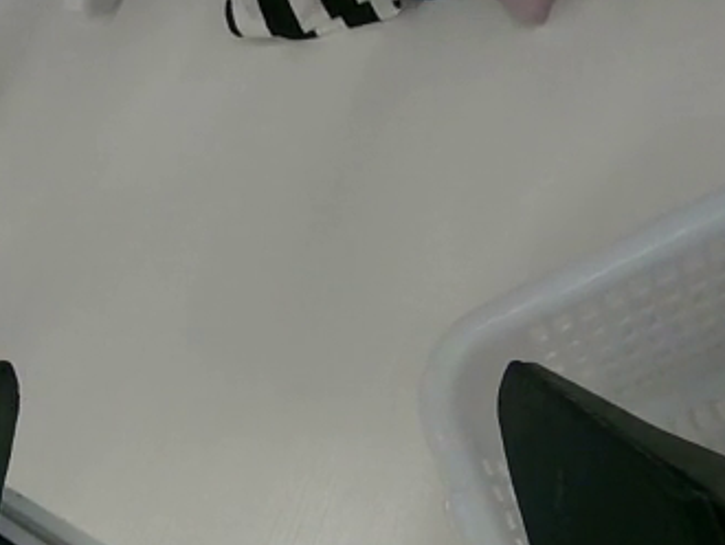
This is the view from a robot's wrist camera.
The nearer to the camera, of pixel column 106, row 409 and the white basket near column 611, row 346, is the white basket near column 611, row 346.
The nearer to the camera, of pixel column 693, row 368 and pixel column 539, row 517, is pixel column 539, row 517.
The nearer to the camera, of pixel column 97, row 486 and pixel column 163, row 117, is pixel column 97, row 486.
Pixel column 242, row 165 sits 54 cm from the camera.
